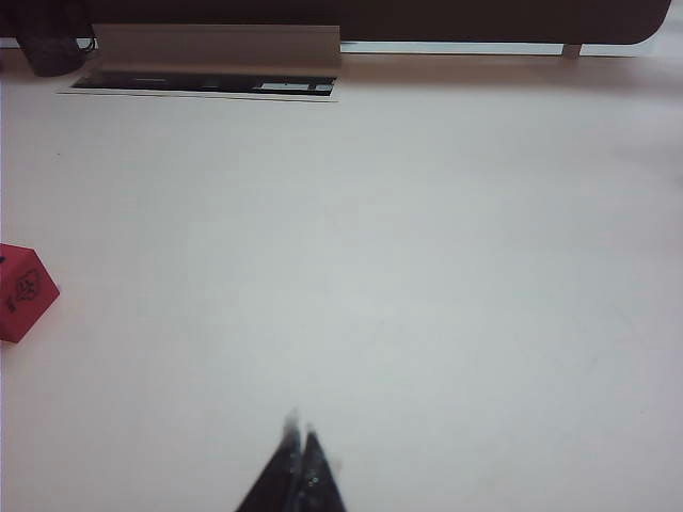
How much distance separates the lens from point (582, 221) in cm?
43.5

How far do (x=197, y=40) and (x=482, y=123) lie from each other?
1.393 feet

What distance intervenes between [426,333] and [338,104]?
37.2cm

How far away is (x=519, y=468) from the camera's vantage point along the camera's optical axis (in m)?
0.279

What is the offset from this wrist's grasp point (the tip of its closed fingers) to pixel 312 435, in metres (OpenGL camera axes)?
(-0.013, -0.074, -0.203)

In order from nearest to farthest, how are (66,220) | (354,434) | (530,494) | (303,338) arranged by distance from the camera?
(530,494) < (354,434) < (303,338) < (66,220)

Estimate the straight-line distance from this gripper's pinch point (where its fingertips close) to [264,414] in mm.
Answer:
228

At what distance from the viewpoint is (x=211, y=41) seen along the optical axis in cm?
69.8

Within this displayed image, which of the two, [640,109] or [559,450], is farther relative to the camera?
[640,109]

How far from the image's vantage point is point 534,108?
58.9 centimetres

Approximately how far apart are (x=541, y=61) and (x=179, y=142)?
19.85 inches

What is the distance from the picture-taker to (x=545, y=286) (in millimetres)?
380

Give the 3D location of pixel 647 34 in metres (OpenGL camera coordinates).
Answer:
(0.399, 0.293, -0.646)

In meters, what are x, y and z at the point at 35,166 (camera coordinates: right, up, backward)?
(-0.345, 0.097, -0.539)

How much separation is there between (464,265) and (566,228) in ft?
0.341

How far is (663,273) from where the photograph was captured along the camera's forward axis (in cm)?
38.5

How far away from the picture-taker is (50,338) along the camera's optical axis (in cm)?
36.2

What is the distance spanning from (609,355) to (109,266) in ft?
1.299

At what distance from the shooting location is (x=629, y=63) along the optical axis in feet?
2.207

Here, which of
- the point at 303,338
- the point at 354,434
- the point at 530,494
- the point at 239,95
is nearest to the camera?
the point at 530,494

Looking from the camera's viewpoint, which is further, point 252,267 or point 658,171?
point 658,171

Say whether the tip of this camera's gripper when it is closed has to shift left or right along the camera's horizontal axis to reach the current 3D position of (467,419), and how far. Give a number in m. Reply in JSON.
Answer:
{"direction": "right", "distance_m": 0.084}

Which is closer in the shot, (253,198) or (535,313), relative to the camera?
(535,313)

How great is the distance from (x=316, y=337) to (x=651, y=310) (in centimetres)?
24.7

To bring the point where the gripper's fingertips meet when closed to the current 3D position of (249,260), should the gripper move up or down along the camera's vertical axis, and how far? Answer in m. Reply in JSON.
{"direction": "up", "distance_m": 0.032}

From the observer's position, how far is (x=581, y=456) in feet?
0.929

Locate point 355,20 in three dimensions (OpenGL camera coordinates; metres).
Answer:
(0.012, 0.328, -0.684)
